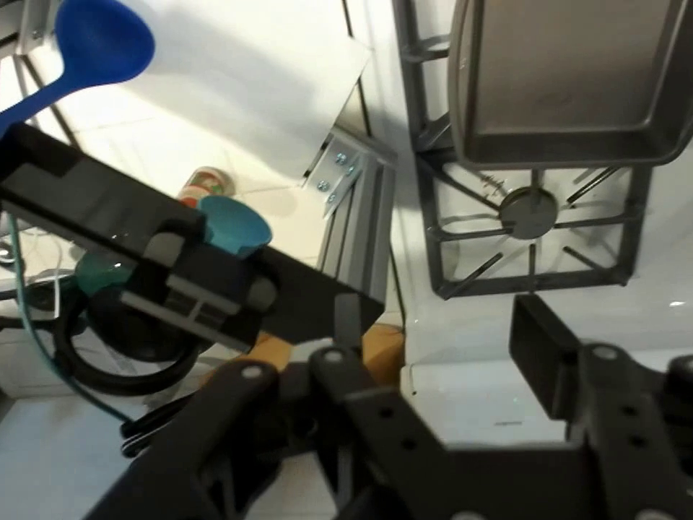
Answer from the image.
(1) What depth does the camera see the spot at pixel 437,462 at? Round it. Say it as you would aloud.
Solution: Eight centimetres
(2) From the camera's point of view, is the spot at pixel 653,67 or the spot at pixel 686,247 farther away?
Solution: The spot at pixel 686,247
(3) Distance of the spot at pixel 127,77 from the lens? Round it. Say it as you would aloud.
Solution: Fifty centimetres
